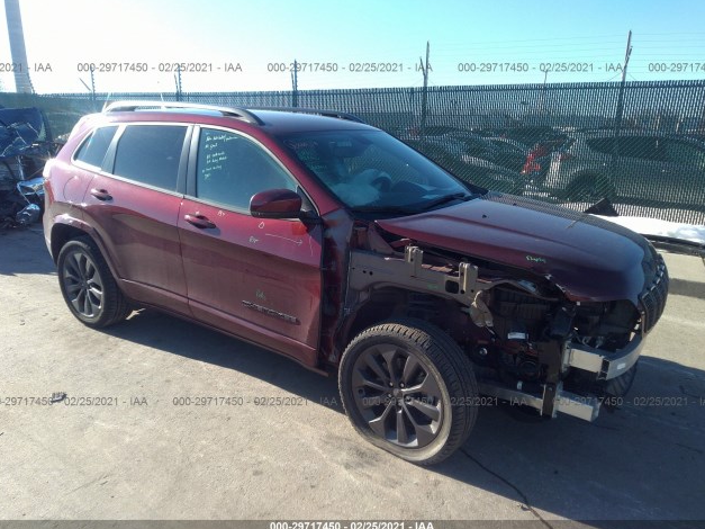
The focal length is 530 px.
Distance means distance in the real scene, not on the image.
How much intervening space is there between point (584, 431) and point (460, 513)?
1.17m

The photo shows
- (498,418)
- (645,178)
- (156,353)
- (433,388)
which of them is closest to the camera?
(433,388)

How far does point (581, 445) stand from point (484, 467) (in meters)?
0.68

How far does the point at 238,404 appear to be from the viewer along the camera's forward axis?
11.7ft

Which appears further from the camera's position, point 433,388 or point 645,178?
point 645,178

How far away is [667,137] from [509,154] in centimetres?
251

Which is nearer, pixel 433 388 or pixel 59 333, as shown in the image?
pixel 433 388

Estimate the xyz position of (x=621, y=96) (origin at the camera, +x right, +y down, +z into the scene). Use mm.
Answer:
(4548, -2845, 9015)

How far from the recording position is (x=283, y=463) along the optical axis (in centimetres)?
297

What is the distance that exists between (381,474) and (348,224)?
1383 millimetres

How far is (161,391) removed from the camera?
3736mm

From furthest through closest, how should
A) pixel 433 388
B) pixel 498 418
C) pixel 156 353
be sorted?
pixel 156 353
pixel 498 418
pixel 433 388

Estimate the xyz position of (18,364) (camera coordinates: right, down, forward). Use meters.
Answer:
(-2.57, 0.76, 4.12)

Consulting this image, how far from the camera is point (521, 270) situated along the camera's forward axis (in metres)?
2.67

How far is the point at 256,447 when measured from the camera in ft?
10.2

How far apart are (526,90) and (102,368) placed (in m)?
8.39

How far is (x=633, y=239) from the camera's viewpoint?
3272 millimetres

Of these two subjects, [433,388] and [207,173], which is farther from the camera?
[207,173]

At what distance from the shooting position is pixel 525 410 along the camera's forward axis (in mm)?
3215

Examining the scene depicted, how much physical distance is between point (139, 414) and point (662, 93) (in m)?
9.21

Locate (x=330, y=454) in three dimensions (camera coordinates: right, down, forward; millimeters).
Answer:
(-128, 1082, 3052)

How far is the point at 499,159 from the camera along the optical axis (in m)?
9.89

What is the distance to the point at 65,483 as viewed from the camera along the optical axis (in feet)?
9.22
